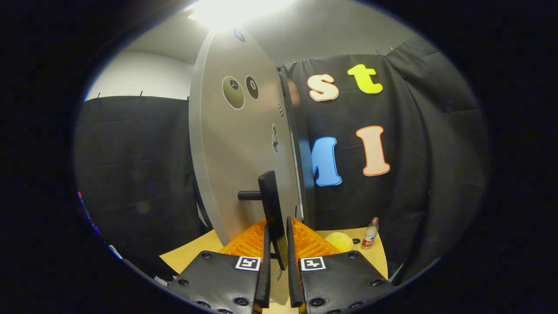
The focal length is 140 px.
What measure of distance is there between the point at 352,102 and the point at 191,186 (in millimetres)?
1416

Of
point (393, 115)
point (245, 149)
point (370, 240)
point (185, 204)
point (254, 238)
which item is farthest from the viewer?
point (185, 204)

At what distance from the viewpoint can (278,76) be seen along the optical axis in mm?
399

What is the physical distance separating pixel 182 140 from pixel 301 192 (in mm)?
1218

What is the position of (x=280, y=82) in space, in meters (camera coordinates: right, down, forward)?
(-0.007, -0.312, 0.413)

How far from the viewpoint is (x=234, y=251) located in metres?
0.08

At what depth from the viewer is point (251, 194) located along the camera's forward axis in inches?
5.19

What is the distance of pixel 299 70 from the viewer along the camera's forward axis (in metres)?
0.79

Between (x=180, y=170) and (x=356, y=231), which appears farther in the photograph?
(x=180, y=170)

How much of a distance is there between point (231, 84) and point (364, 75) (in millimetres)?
925

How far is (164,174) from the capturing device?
34.59 inches

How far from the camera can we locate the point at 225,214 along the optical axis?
0.11 m

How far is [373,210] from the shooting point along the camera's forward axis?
0.67 meters

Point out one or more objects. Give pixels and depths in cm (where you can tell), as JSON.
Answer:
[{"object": "wooden table", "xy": [188, 255]}, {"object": "small bottle", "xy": [370, 233], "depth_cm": 45.3}, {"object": "yellow sponge", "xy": [340, 240], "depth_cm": 52.0}, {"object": "black door handle", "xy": [273, 209]}]

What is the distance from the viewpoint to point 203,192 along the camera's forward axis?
0.10 metres

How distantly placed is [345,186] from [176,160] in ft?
4.32

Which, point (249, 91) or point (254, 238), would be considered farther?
point (249, 91)

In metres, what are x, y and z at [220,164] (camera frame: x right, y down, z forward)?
(-0.055, 0.002, 0.116)
